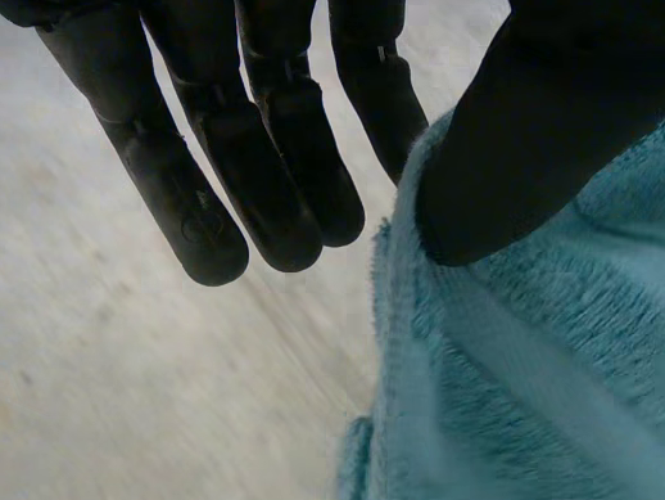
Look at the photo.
- the point at (100, 345) distance from viewpoint: 589 millimeters
- the point at (138, 474) depth estimate: 507 millimeters
- range to the point at (250, 386): 569 millimeters
- the point at (182, 405) distance from lens: 551 millimeters
